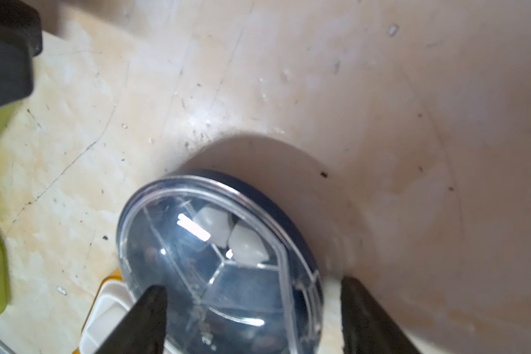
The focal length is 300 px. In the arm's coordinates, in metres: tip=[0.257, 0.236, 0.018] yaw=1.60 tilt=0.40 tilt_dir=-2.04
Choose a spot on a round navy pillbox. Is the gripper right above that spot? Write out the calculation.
Round navy pillbox: pixel (219, 268)
Going straight down, the gripper lands at: (254, 303)
Error right in the image ≈ -0.013 m
Error up in the image ≈ 0.009 m
Image right, in the arm's axes = (cos(yaw), sin(yaw)) = (cos(1.60), sin(1.60)) = (-0.029, 1.000)
Image up, in the arm's axes = (-sin(yaw), cos(yaw)) = (-1.000, -0.029)
Move = error right × image right + error up × image up = -0.013 × (-0.029, 1.000) + 0.009 × (-1.000, -0.029) = (-0.009, -0.013) m
Goal = tip + move = (0.257, 0.236) + (-0.009, -0.013) = (0.248, 0.223) m
Distance to move = √((-0.009)² + (-0.013)²) = 0.016 m
Lined up (within 0.02 m)? 0.016 < 0.02, so yes
